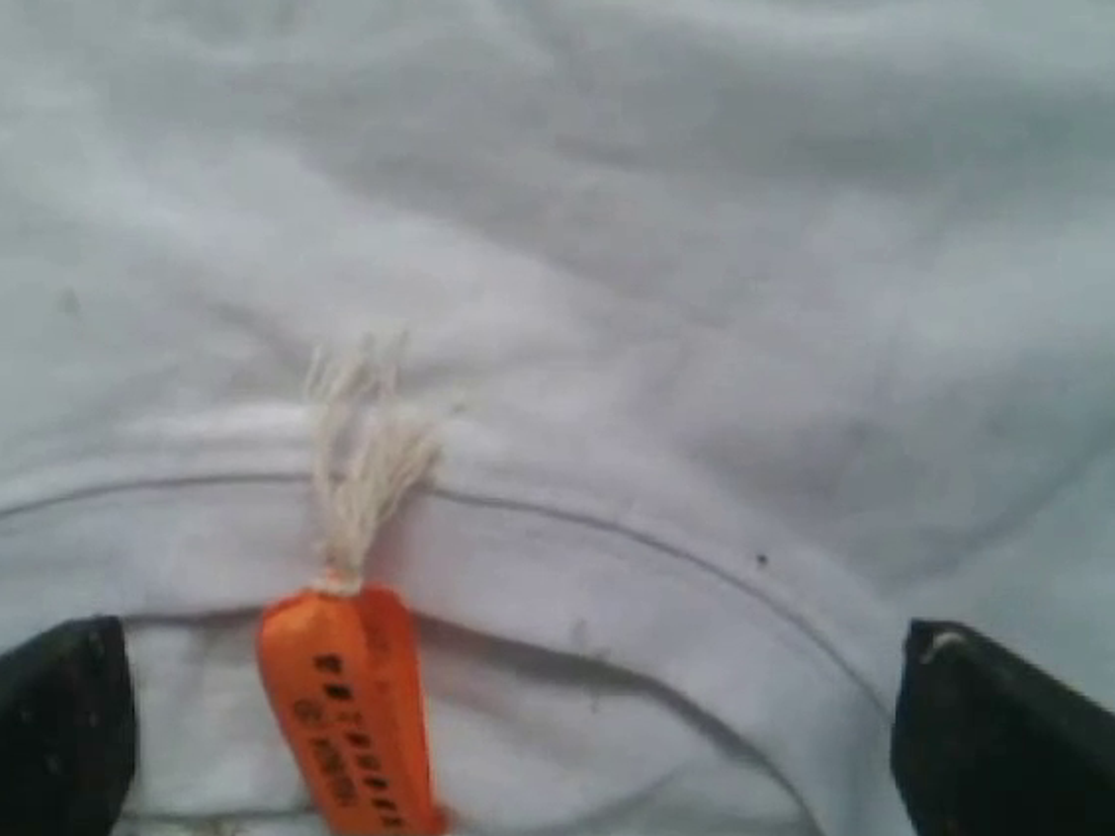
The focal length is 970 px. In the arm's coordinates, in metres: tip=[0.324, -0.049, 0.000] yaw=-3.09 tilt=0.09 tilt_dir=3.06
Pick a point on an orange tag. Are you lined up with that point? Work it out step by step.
Orange tag: at (339, 657)
Going straight down, the gripper lands at: (515, 625)
Error right in the picture ≈ -0.022 m
Error up in the picture ≈ 0.009 m, after correcting for the viewing angle (in raw pixels, the point is below the landing spot)
Picture right, in the arm's axes = (cos(yaw), sin(yaw)) = (cos(-3.09), sin(-3.09)) = (-0.999, -0.052)
Picture up, in the arm's axes = (-sin(yaw), cos(yaw)) = (0.052, -0.999)
Move = error right * picture right + error up * picture up = -0.022 * (-0.999, -0.052) + 0.009 * (0.052, -0.999) = (0.022, -0.008) m
Goal = tip + move = (0.324, -0.049) + (0.022, -0.008) = (0.346, -0.057) m
Distance to move = sqrt(0.022^2 + (-0.008)^2) = 0.023 m
Lined up (within 0.02 m)? 0.023 >= 0.02, so no
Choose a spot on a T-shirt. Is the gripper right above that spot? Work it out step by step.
T-shirt: at (768, 281)
Going straight down, the gripper lands at: (515, 625)
Error right in the picture ≈ 0.031 m
Error up in the picture ≈ 0.046 m
Picture right, in the arm's axes = (cos(yaw), sin(yaw)) = (cos(-3.09), sin(-3.09)) = (-0.999, -0.052)
Picture up, in the arm's axes = (-sin(yaw), cos(yaw)) = (0.052, -0.999)
Move = error right * picture right + error up * picture up = 0.031 * (-0.999, -0.052) + 0.046 * (0.052, -0.999) = (-0.029, -0.048) m
Goal = tip + move = (0.324, -0.049) + (-0.029, -0.048) = (0.295, -0.097) m
Distance to move = sqrt((-0.029)^2 + (-0.048)^2) = 0.056 m
Lined up (within 0.02 m)? 0.056 >= 0.02, so no
